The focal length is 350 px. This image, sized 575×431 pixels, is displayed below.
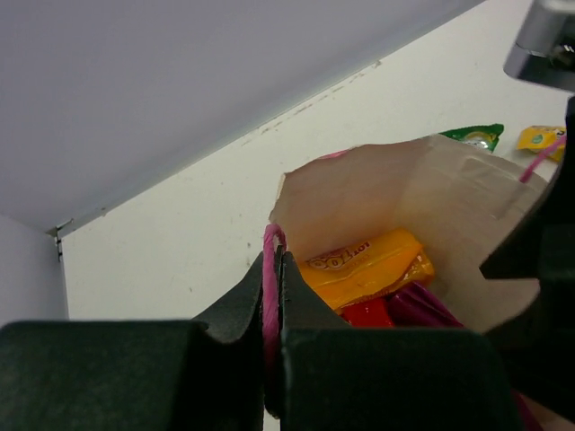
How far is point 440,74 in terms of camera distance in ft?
1.888

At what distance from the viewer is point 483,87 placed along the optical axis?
54.1cm

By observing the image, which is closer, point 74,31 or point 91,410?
point 91,410

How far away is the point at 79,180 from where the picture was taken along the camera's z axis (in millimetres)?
603

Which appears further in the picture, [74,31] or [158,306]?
[158,306]

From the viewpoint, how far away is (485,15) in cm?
60.9

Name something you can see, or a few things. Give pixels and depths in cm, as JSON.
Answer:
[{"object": "small yellow pack", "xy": [542, 137], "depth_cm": 44.6}, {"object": "green packet", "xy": [474, 135], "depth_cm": 46.5}]

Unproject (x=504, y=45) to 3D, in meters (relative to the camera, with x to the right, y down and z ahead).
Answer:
(0.347, -0.284, 0.568)

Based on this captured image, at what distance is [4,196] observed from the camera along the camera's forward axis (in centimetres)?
56.6

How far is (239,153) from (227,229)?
147 mm

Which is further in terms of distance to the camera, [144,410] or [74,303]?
[74,303]

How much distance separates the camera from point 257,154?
600 millimetres

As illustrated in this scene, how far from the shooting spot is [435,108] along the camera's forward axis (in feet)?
1.796

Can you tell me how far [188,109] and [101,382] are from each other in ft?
2.005

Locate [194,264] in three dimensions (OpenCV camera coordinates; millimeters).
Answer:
(-151, 70, 534)

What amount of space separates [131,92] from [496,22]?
0.615 metres

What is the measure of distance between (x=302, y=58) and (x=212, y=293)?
417mm

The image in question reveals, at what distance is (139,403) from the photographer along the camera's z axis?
0.029 metres
